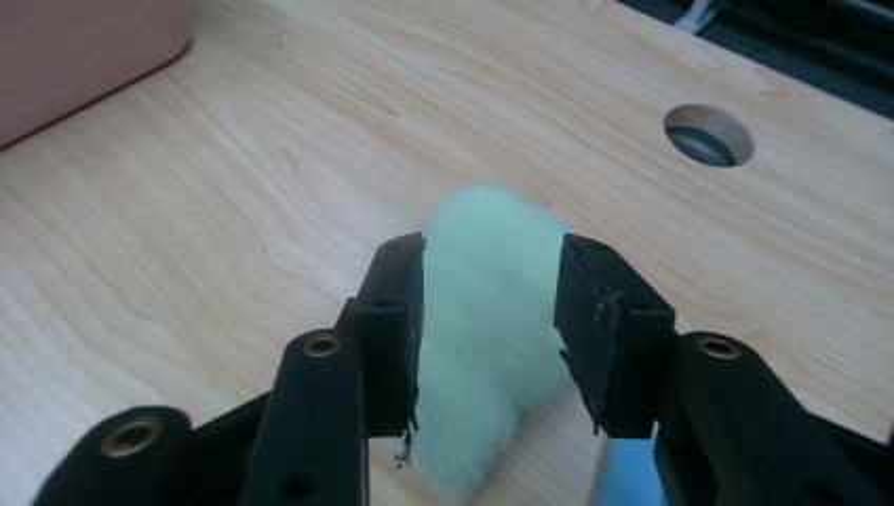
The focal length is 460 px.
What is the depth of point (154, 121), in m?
0.239
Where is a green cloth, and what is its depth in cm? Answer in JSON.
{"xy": [492, 365], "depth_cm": 16.3}
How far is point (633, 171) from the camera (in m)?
0.238
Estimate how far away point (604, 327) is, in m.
0.076
